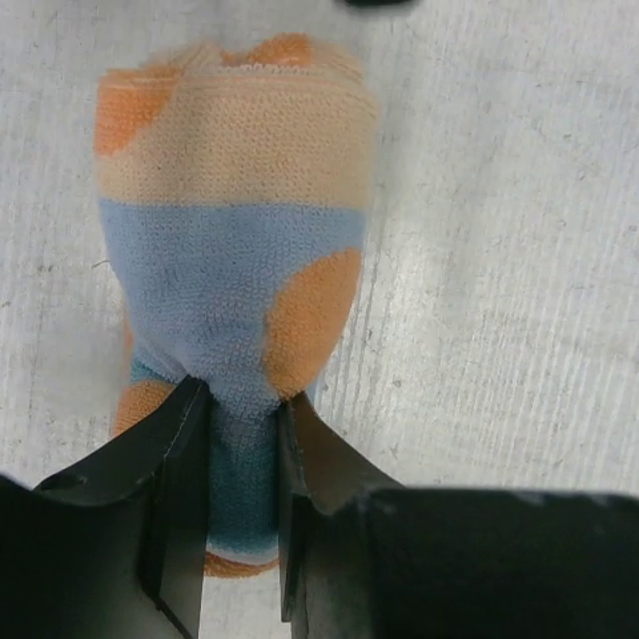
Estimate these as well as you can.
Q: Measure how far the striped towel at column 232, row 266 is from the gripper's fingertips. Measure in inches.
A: 1.9 in
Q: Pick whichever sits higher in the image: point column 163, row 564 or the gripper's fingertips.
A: the gripper's fingertips
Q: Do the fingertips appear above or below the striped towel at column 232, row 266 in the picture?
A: below
